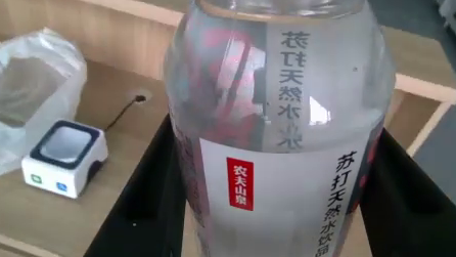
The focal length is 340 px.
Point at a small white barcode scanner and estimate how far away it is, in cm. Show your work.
Position in the image: (61, 164)
Endpoints: (42, 189), (89, 127)
Size in the image = sqrt((89 - 42)^2 + (189 - 127)^2) = 78 px
Real size: about 12.5 cm
Depth = focal length * real size / size in the image = 340 * 12.5 / 78 = 54.5 cm
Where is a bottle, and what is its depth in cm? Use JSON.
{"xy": [280, 73], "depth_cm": 7.0}
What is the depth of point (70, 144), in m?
0.560
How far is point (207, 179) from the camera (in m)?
0.090
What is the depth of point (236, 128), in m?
0.076
